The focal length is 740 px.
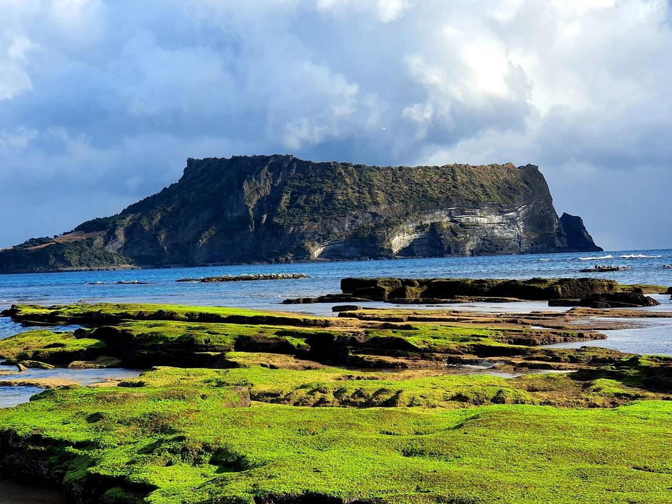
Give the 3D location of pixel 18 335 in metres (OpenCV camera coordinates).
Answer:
(-15.44, 4.05, 36.08)

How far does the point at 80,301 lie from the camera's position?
7916 centimetres

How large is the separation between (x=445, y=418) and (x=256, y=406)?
3527 millimetres

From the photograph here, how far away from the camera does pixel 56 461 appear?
38.8 feet

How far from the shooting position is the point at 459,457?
9.76 m

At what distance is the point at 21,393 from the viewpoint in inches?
871

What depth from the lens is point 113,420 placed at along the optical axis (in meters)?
12.9

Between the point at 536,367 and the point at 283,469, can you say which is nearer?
the point at 283,469

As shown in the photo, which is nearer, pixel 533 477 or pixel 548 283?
pixel 533 477

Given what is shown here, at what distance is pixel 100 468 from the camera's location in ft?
34.5

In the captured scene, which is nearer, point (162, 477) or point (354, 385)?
point (162, 477)

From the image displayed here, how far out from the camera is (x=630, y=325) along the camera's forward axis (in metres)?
40.6

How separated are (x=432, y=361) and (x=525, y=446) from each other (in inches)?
612

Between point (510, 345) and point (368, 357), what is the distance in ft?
19.3

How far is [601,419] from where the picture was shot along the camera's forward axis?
484 inches

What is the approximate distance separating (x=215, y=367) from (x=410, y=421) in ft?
43.7

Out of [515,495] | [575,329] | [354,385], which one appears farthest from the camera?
[575,329]

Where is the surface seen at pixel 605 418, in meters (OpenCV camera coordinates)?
(4.52, 2.80, 12.36)

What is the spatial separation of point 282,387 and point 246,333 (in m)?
12.2

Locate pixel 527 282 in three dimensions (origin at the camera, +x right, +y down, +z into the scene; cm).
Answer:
(1759, 279, 6797)

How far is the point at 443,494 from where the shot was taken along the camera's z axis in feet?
26.6

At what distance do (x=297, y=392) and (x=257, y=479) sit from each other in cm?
851

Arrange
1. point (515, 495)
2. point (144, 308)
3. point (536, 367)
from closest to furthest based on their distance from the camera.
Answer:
point (515, 495), point (536, 367), point (144, 308)
